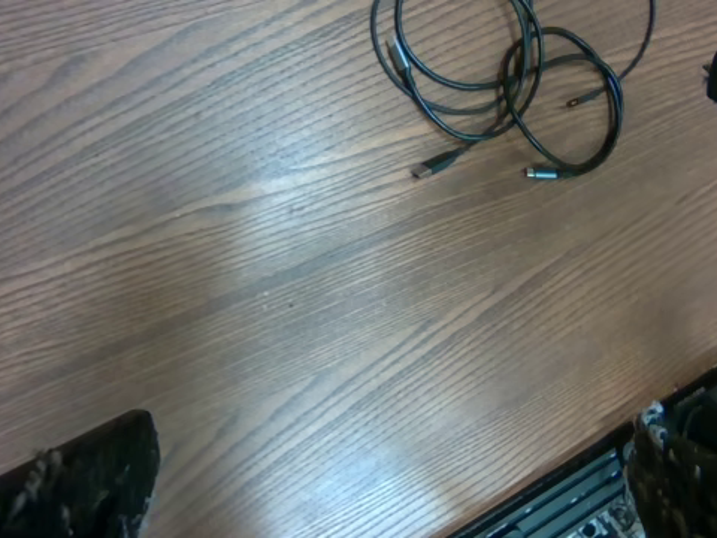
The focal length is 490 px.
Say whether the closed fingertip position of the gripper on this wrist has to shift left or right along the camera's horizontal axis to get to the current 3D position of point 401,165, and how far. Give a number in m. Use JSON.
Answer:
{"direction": "right", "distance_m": 0.029}

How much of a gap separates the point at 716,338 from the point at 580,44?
1.181 ft

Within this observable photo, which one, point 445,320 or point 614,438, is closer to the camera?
point 445,320

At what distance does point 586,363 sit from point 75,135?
1.585 feet

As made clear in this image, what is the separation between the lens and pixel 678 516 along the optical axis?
0.252 ft

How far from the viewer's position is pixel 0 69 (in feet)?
1.114

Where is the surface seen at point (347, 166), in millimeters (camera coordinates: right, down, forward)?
(-8, -83, 399)

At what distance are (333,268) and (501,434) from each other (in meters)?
0.232

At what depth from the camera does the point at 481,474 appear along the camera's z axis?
458mm

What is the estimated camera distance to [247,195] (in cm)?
38.3

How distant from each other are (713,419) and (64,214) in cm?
55.4

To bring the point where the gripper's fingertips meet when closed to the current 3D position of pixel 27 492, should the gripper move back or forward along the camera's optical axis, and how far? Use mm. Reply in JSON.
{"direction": "back", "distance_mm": 27}

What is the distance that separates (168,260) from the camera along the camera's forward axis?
0.375 m

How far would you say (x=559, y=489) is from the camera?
0.460 metres

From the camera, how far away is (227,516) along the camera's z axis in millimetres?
405

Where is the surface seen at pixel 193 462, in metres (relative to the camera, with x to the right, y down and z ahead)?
(-0.129, 0.153, 0.394)

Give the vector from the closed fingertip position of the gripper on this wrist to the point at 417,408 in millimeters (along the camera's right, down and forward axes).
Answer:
(47, 92, 340)

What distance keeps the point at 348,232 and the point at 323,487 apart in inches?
8.72

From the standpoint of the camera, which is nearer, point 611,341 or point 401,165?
point 401,165

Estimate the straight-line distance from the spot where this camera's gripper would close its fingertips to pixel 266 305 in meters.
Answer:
0.310

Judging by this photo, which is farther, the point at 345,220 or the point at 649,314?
the point at 649,314

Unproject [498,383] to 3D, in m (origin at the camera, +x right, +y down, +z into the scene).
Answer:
(0.134, 0.109, 0.453)

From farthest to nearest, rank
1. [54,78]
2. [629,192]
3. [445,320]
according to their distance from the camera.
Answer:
[629,192]
[445,320]
[54,78]

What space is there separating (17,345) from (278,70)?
0.272 m

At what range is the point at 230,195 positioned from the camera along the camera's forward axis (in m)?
0.380

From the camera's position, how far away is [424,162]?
0.413 m

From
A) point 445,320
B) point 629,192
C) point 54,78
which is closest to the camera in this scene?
point 54,78
